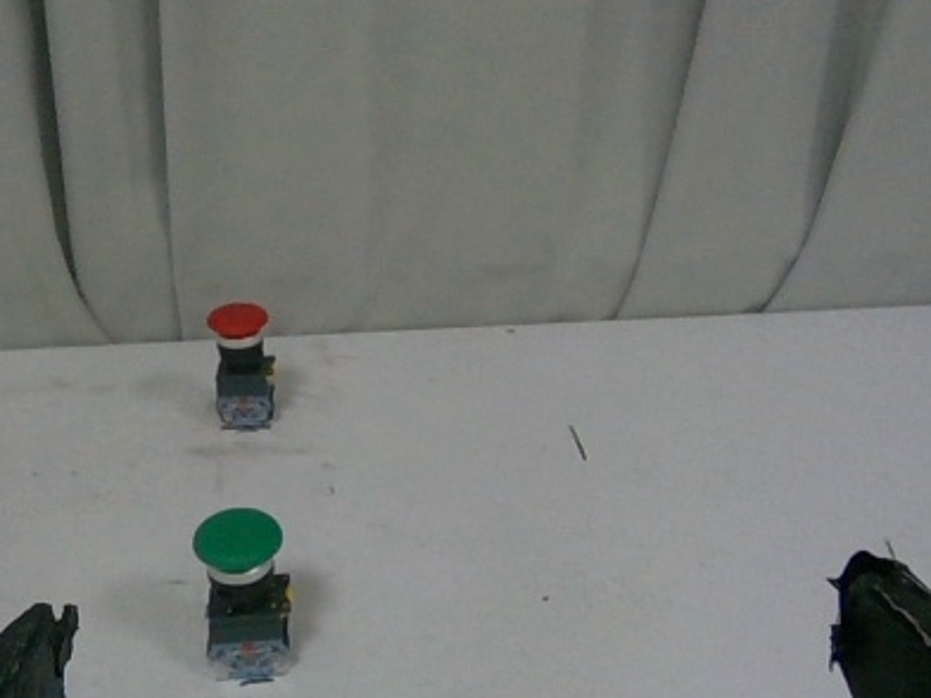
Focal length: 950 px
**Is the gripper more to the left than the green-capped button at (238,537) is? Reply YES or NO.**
NO.

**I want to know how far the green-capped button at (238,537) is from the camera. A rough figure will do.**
Depth: 41 centimeters.

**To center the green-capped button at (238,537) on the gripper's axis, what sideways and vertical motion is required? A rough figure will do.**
It's 5 centimeters left and 19 centimeters down.

